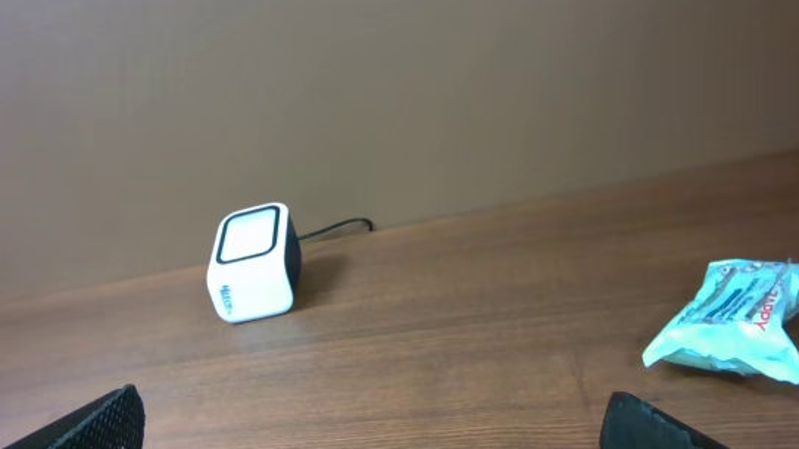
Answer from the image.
sideways offset the teal packet @ (739,318) vs gripper
Roughly is fine.
Answer: The left-right offset of the teal packet @ (739,318) with respect to the end effector is 0.23 meters to the right.
What's the remaining forward stroke to the teal packet @ (739,318)? Roughly is fine.
Answer: To be level with the teal packet @ (739,318), the gripper must still advance 0.18 meters.
